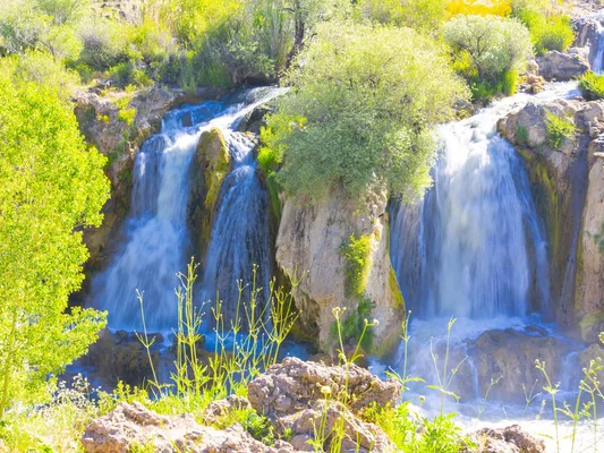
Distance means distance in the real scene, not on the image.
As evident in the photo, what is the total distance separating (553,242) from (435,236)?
10.4ft

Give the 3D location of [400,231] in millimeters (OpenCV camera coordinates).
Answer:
(2789, 144, 17836)

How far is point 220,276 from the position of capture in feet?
59.2

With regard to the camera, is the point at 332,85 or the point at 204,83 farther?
the point at 204,83

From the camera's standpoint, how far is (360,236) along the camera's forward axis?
1566 centimetres

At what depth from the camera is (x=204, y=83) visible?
85.6 feet

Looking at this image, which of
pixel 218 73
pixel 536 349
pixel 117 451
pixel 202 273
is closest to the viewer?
pixel 117 451

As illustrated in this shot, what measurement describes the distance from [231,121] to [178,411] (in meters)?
17.7

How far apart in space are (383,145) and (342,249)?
2.84m

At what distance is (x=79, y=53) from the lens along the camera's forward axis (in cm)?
2760

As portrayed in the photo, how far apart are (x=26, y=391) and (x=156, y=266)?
831cm

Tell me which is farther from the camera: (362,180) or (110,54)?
(110,54)

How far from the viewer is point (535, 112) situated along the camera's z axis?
18.4 meters

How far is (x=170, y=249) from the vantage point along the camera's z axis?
1960 cm

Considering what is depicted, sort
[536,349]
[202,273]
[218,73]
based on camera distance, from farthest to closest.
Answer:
1. [218,73]
2. [202,273]
3. [536,349]

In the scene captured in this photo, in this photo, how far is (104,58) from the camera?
90.8 ft

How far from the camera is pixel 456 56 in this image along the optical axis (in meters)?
24.3

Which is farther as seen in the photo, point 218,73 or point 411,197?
point 218,73

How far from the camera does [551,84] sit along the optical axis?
80.2 ft

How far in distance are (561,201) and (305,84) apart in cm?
776

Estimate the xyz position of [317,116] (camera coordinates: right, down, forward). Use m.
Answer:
(0.42, -2.95, 16.79)

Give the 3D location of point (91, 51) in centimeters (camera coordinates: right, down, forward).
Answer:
(-930, -772, 2761)

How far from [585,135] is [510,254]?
158 inches
